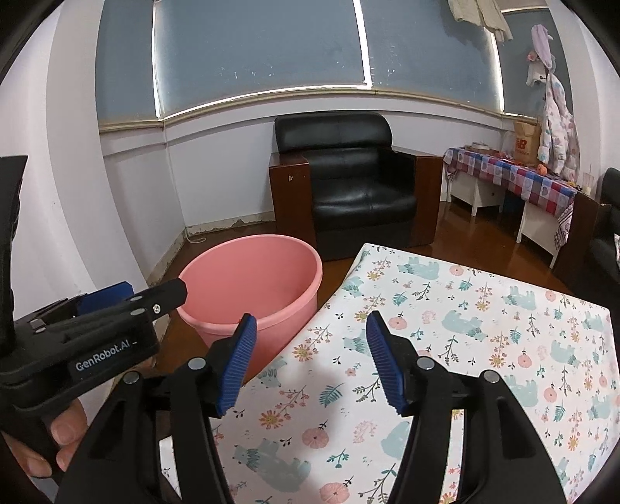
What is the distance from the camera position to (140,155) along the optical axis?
1.111 m

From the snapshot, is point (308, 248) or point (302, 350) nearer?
point (302, 350)

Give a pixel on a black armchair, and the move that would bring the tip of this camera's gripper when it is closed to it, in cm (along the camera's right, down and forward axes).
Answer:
(357, 182), offset (27.5, -47.5, 124.2)

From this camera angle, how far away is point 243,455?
14.7cm

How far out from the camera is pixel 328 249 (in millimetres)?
1235

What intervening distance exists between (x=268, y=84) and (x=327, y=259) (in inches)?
51.13

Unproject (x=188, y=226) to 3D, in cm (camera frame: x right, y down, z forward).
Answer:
(-103.5, -24.4, 182.8)

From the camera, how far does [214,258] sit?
407mm

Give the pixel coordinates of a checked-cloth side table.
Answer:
[515,175]

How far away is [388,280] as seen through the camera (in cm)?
34.3

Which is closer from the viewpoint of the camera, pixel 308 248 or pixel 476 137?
pixel 308 248

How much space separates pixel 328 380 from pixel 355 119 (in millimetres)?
1661

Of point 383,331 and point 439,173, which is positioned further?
point 439,173

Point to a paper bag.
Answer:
(525,142)

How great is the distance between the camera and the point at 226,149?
1.573 metres

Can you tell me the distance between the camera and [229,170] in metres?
1.666

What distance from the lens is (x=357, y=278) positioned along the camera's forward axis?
346mm

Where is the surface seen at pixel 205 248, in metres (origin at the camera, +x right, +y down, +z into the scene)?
(-0.764, -0.051, 1.606)

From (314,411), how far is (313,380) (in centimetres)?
3.5

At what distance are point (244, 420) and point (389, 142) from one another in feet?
5.726
